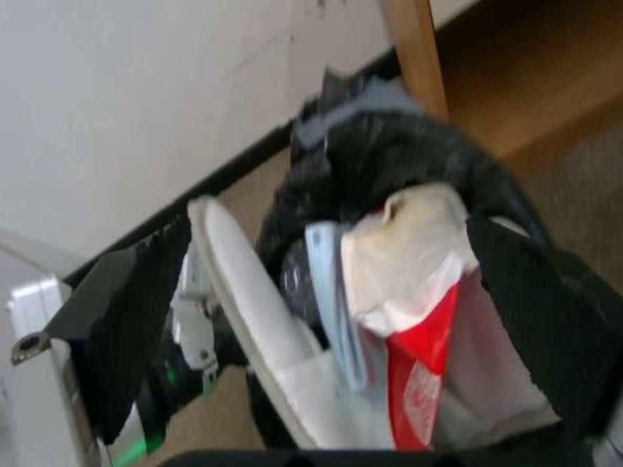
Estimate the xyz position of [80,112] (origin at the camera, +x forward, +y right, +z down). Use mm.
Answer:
(708, -498, -196)

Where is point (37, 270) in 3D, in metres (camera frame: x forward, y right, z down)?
(0.962, -0.804, 0.081)

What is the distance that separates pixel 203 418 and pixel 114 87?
0.540 metres

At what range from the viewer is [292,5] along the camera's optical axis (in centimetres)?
64.8

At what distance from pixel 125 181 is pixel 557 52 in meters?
0.924

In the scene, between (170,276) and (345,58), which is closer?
(170,276)

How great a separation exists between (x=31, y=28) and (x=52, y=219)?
42.3cm

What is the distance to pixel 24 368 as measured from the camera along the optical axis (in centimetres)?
6.3

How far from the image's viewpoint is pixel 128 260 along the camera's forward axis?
9.2 cm

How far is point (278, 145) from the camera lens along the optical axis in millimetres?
847

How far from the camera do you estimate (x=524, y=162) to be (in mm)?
530

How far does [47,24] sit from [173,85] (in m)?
0.223

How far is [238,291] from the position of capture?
207mm

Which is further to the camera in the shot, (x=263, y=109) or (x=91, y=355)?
(x=263, y=109)

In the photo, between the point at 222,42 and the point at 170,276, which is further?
the point at 222,42

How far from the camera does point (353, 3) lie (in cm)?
66.6

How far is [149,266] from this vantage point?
0.097 meters
